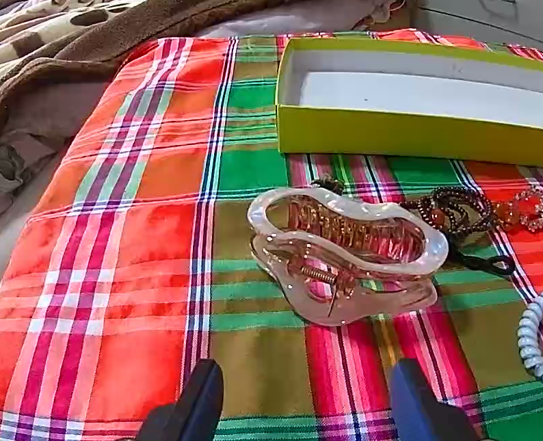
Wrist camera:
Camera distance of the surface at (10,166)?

~43cm

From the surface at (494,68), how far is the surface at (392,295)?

~31cm

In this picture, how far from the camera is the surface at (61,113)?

~48cm

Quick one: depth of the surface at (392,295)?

~16cm

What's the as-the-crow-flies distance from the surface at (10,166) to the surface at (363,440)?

~48cm

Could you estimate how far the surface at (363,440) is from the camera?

~14cm

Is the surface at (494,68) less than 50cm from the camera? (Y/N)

Y

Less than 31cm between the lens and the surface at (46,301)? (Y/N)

Y

